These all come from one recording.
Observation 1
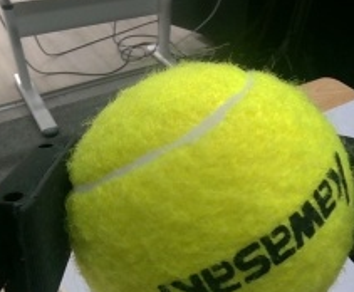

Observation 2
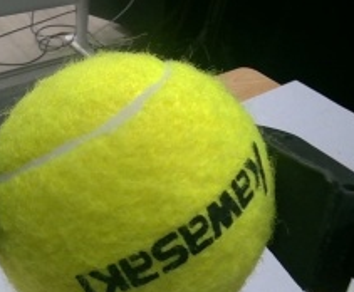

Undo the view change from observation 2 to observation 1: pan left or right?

right

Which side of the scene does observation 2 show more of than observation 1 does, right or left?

right

